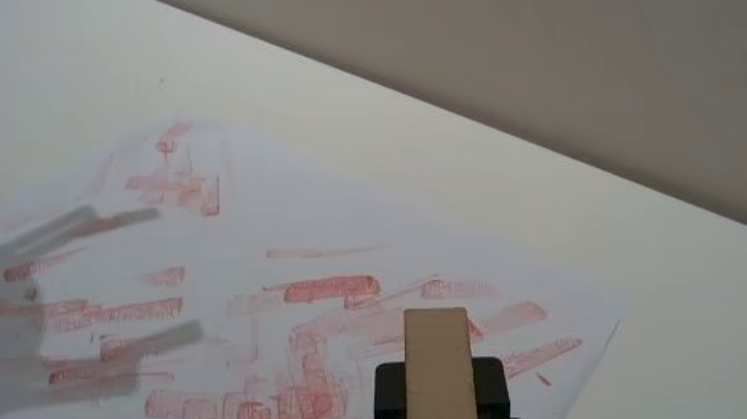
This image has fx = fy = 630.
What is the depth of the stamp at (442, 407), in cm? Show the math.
Real size ~ 1.7 cm
Edge pixels: (405, 409), (475, 406)
Apparent size = sqrt((475 - 405)**2 + (409 - 406)**2) = 70 px
Distance from the camera = focal length * real size / apparent size = 630 * 1.7 / 70 = 15.3 cm
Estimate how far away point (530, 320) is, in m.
0.275
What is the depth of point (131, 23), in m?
0.478
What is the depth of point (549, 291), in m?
0.288
